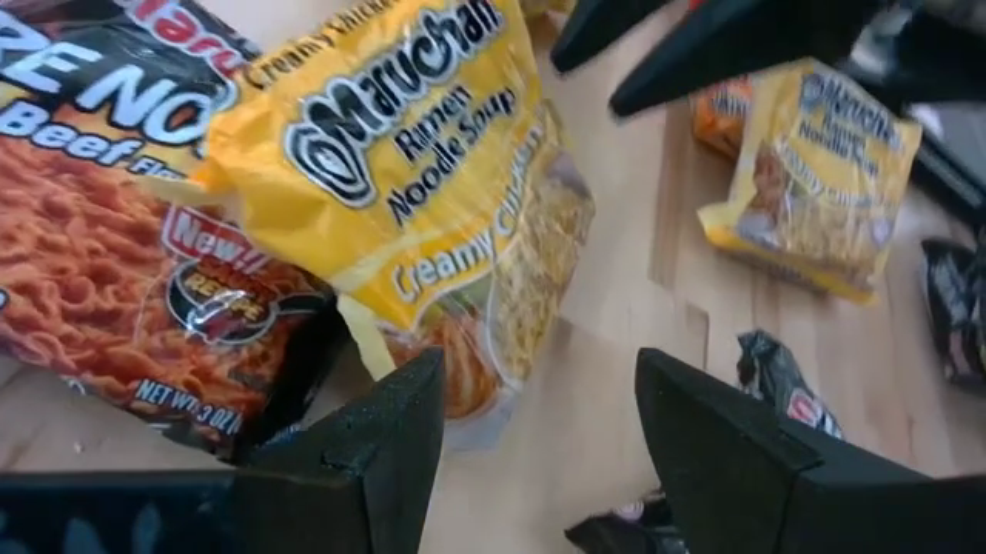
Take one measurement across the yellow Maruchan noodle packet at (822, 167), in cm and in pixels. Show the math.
Real span ≈ 11.2 cm
Edges: (779, 269), (857, 87)
Apparent span = √((857 - 779)² + (269 - 87)²) = 198 px
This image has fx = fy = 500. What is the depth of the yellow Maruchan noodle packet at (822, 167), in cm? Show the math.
Distance from the camera = focal length · real span / apparent span = 500 · 11.2 / 198 = 28.3 cm
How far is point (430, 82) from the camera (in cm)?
13.9
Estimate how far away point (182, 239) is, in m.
0.12
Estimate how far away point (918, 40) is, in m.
0.16
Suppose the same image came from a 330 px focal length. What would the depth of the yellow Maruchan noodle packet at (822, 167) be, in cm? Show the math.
Distance from the camera = focal length · real span / apparent span = 330 · 11.2 / 198 = 18.7 cm
